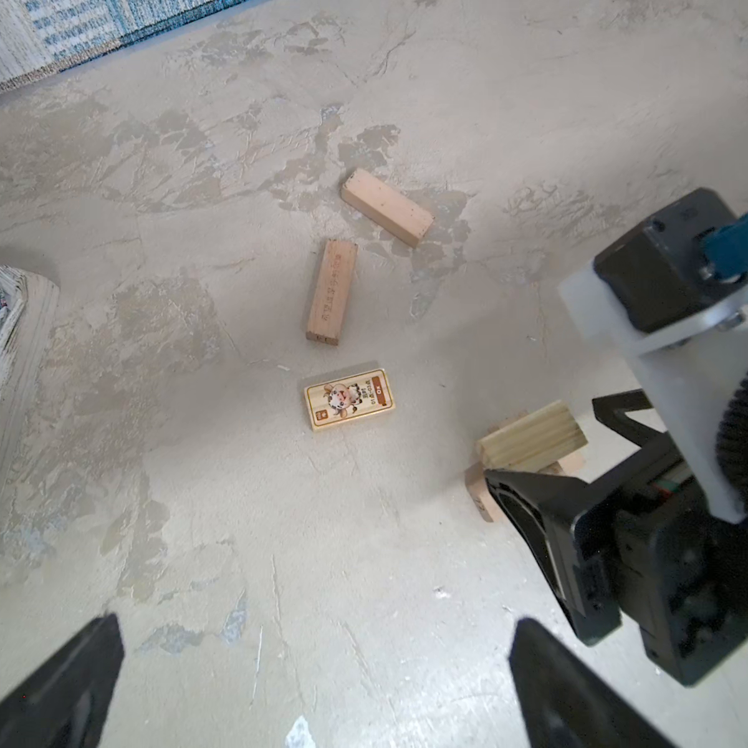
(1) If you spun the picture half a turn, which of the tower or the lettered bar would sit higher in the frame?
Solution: the tower
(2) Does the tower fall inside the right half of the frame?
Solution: yes
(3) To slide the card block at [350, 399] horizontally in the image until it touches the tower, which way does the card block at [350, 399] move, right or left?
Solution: right
